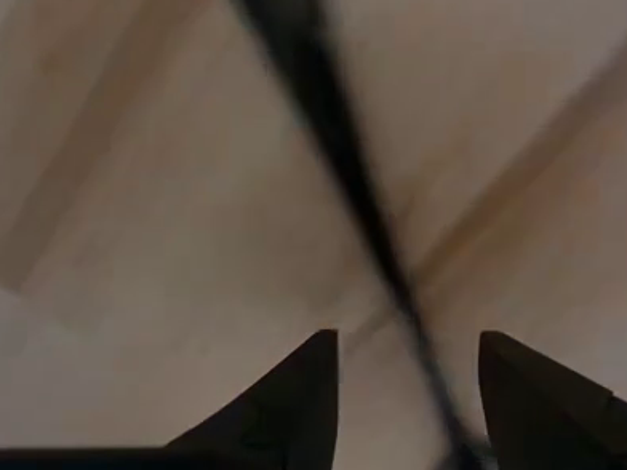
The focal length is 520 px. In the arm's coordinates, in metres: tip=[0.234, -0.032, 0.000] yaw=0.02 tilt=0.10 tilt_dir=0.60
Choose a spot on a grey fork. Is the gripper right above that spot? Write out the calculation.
Grey fork: at (368, 224)
Spot straight below the gripper: (408, 324)
Error right in the picture ≈ -0.009 m
Error up in the picture ≈ 0.026 m
Picture right, in the arm's axes = (cos(yaw), sin(yaw)) = (cos(0.02), sin(0.02)) = (1.000, 0.020)
Picture up, in the arm's axes = (-sin(yaw), cos(yaw)) = (-0.020, 1.000)
Move = error right × picture right + error up × picture up = -0.009 × (1.000, 0.020) + 0.026 × (-0.020, 1.000) = (-0.010, 0.026) m
New position = tip + move = (0.234, -0.032) + (-0.010, 0.026) = (0.224, -0.006) m
Distance to move = √((-0.010)² + 0.026²) = 0.028 m
Lined up (within 0.02 m)? 0.028 ≥ 0.02, so no
